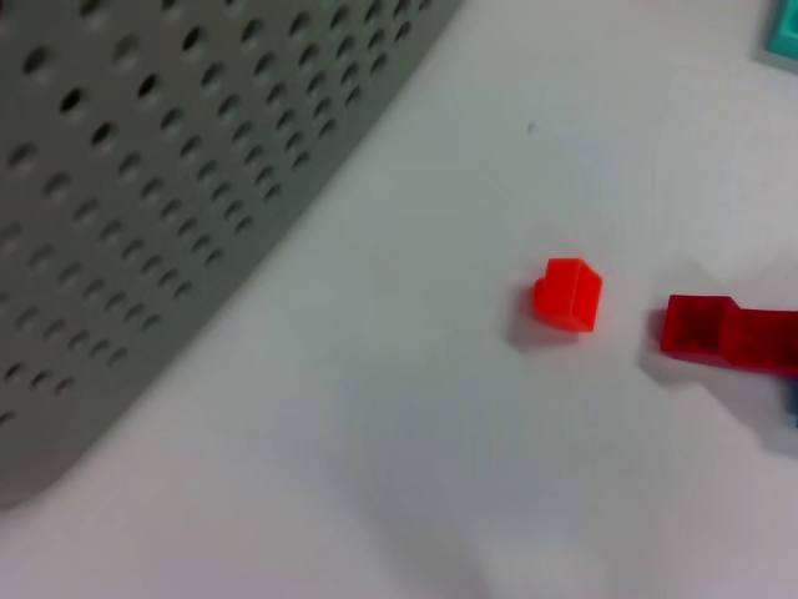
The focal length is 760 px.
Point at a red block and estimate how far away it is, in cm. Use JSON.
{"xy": [564, 298], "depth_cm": 19.6}
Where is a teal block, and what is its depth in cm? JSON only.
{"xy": [782, 43], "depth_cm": 22.0}
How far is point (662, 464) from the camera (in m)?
0.200
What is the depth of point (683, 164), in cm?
21.9
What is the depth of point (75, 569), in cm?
19.8
